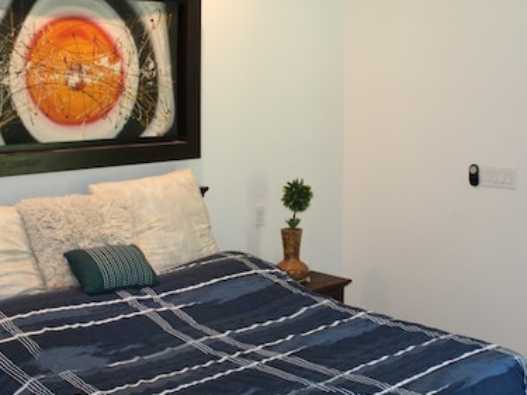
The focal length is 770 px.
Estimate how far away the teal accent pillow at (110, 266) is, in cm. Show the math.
Edges: (71, 273), (149, 263)
Real size ≈ 31.0 cm
Size in pixels = √((149 - 71)² + (273 - 263)²) = 79 px
Distance from the camera = focal length · real size / size in pixels = 770 · 31.0 / 79 = 302.2 cm
